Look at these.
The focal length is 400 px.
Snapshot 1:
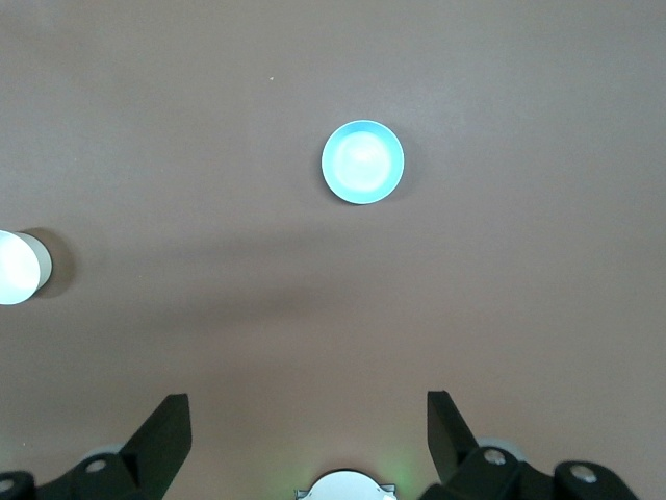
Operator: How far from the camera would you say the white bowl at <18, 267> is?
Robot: Approx. 61.5 cm.
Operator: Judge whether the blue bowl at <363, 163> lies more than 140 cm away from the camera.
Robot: No.
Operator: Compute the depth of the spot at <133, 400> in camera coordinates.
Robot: Approx. 71.8 cm.
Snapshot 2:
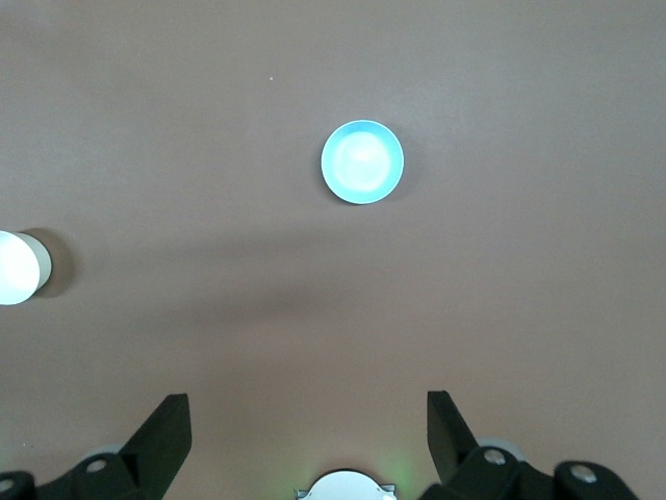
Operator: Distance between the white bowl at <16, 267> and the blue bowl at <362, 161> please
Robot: Approx. 55.8 cm.
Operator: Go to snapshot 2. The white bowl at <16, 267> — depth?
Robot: Approx. 61.5 cm.
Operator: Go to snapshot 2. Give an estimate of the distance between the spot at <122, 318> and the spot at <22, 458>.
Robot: Approx. 35.4 cm.
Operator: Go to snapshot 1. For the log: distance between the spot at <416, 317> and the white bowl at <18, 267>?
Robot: Approx. 63.4 cm.
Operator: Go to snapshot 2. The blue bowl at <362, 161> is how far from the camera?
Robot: Approx. 62.0 cm.
